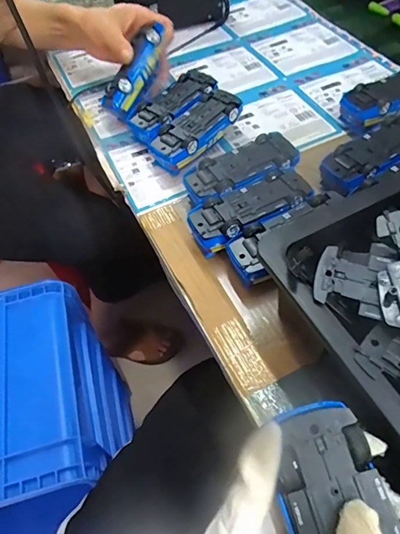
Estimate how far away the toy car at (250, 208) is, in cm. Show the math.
Edges: (194, 239), (300, 175)
Physical size: about 13.2 cm
Apparent size = sqrt((300 - 194)^2 + (239 - 175)^2) = 124 px
Focal length: about 400 px
Depth = focal length * physical size / apparent size = 400 * 13.2 / 124 = 42.6 cm
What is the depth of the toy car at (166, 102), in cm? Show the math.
Edges: (134, 137), (210, 75)
Physical size: about 13.0 cm
Apparent size = sqrt((210 - 134)^2 + (137 - 75)^2) = 98 px
Depth = focal length * physical size / apparent size = 400 * 13.0 / 98 = 53.1 cm
